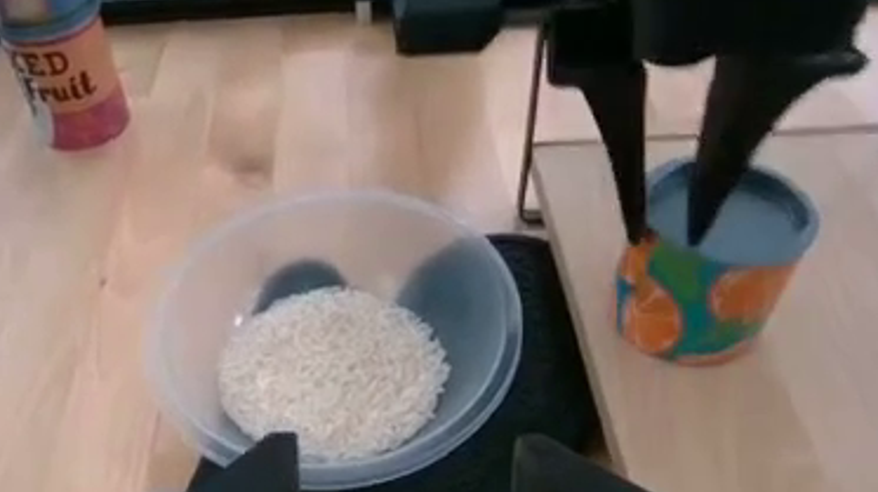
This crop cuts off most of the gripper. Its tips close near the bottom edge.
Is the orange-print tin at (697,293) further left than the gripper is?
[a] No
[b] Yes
a
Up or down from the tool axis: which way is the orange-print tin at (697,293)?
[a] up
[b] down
b
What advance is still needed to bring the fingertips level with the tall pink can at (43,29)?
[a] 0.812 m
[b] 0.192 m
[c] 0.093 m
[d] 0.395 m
d
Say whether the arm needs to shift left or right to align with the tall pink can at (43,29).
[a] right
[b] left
b
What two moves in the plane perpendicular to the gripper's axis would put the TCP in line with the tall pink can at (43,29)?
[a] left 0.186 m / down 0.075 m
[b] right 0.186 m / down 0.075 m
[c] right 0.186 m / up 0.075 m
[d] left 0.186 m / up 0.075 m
d
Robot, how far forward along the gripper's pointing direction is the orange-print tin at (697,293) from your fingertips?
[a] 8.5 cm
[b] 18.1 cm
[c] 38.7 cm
b
